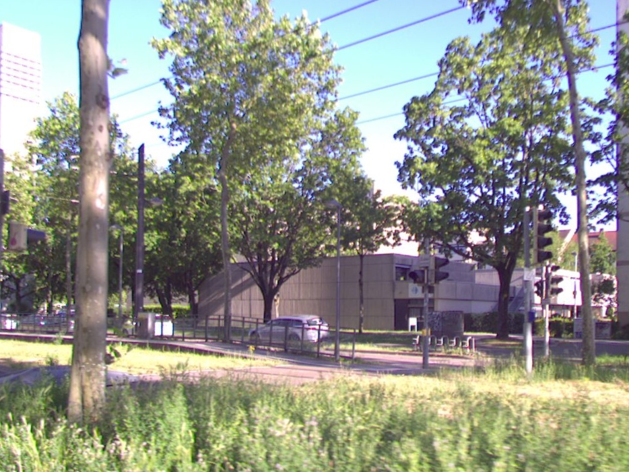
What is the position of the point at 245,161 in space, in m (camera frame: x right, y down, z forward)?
(-2.74, -2.91, 27.12)

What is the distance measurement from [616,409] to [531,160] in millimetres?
22090

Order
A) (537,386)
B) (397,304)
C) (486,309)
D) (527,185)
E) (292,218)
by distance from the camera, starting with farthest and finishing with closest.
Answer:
(486,309) → (397,304) → (292,218) → (527,185) → (537,386)

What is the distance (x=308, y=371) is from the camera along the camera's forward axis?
15423mm

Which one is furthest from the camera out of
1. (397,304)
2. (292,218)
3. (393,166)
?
(397,304)

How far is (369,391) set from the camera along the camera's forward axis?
35.1 feet

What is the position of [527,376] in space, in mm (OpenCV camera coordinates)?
(4132, 2645, 12458)

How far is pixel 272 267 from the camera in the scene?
53399 millimetres

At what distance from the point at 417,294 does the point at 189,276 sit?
2339 cm

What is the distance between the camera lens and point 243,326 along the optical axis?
2215 cm

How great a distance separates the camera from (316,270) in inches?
2092

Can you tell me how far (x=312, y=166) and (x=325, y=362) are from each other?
27223 mm

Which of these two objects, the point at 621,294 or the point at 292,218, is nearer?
the point at 621,294

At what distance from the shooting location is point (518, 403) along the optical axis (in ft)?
30.2

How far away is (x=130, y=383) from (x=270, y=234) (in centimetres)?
3545

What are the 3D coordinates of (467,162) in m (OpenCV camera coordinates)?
(7.53, -3.50, 32.30)

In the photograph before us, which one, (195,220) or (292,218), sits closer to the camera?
(292,218)

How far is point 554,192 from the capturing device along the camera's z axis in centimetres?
2913

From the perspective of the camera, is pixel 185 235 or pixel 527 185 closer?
pixel 527 185

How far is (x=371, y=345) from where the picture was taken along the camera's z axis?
32812 mm

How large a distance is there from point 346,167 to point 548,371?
31.4 metres

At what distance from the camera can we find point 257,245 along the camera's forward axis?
44.9m

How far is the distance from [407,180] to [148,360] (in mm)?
22530
